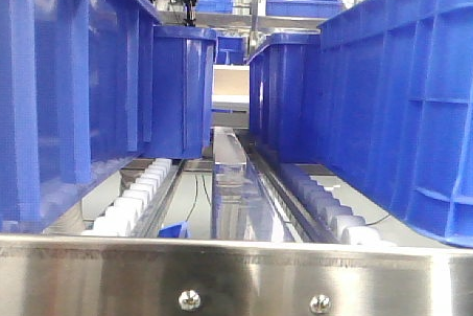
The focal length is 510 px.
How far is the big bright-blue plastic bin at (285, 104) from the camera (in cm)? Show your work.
Actual span ≈ 16.8 cm
Edge pixels: (285, 34), (285, 162)
Span in the image = 162 - 34 = 128 px
Depth = focal length × actual span / span in the image = 510 × 16.8 / 128 = 66.9 cm
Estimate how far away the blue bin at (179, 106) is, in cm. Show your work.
Actual span ≈ 18.0 cm
Edge pixels: (176, 158), (186, 27)
Span in the image = √((186 - 176)² + (158 - 27)²) = 131 px
Depth = focal length × actual span / span in the image = 510 × 18.0 / 131 = 70.1 cm
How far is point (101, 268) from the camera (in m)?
0.22
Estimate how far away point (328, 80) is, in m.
0.57
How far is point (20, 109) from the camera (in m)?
0.25
